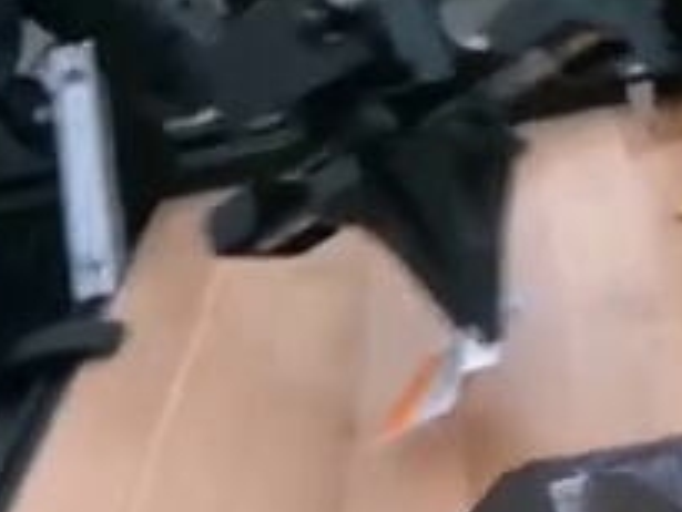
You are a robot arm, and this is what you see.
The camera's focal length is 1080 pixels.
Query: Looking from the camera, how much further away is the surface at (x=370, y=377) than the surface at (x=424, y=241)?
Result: 2.9 in
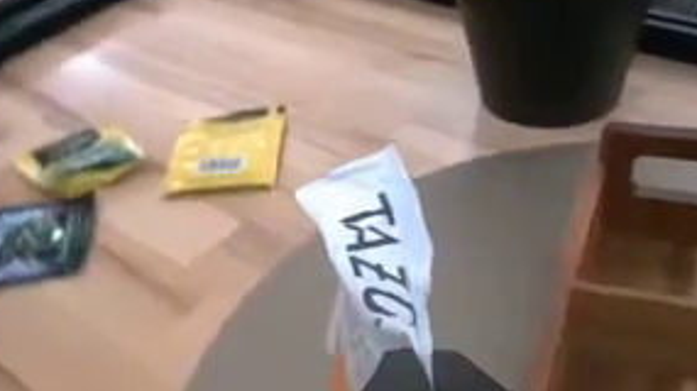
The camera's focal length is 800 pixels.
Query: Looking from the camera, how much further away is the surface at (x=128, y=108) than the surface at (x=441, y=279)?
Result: 6.6 in
